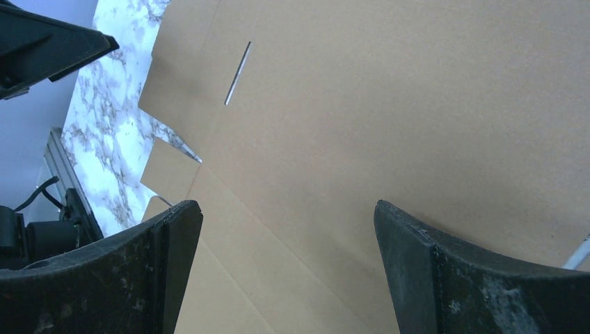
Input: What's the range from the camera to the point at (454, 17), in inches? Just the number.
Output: 6.5
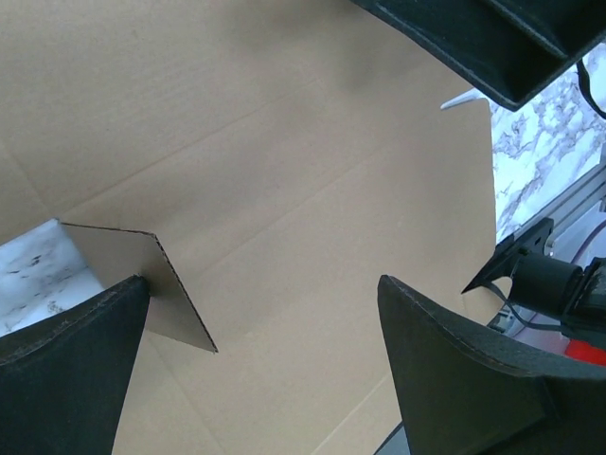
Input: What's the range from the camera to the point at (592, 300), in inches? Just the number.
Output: 15.5
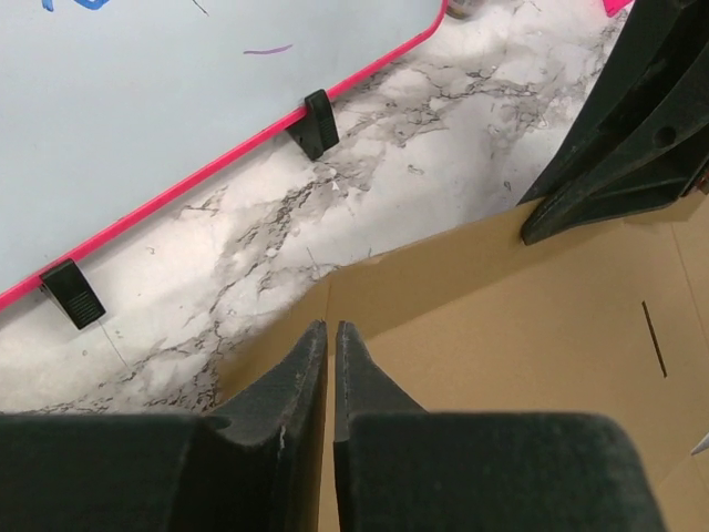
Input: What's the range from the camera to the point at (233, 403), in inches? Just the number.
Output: 3.3
